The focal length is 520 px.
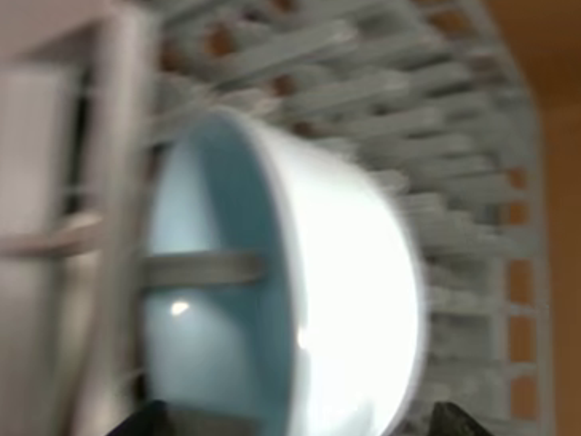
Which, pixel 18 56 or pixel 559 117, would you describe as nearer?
pixel 18 56

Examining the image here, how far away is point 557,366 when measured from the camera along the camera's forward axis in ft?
1.858

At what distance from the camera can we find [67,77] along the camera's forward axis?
138 millimetres

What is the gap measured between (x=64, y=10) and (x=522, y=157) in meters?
0.486

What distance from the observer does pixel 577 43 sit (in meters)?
0.492

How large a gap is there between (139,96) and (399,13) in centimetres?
25.0

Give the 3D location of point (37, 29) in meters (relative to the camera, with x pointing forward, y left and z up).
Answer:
(0.130, 0.062, 0.046)

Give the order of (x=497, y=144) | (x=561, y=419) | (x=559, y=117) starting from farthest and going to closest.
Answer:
(x=559, y=117) → (x=561, y=419) → (x=497, y=144)

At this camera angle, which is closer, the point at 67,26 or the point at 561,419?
the point at 67,26

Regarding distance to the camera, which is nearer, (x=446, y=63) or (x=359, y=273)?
(x=359, y=273)

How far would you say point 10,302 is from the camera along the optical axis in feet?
0.417

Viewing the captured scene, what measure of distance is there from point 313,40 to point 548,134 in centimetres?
48.9

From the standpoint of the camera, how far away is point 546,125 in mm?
615

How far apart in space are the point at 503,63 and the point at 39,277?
42.0 centimetres

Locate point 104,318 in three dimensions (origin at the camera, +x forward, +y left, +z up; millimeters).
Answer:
(107, 38, -21)

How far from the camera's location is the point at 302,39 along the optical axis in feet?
0.758

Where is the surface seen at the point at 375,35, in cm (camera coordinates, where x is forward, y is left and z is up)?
(32.8, -5.4, 11.4)

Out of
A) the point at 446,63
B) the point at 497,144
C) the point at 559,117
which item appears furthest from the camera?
the point at 559,117

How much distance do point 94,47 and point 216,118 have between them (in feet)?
0.105

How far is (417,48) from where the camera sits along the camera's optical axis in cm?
34.6

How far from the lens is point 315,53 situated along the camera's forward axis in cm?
22.9

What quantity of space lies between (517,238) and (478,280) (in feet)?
0.195

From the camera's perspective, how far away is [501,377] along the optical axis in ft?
1.592
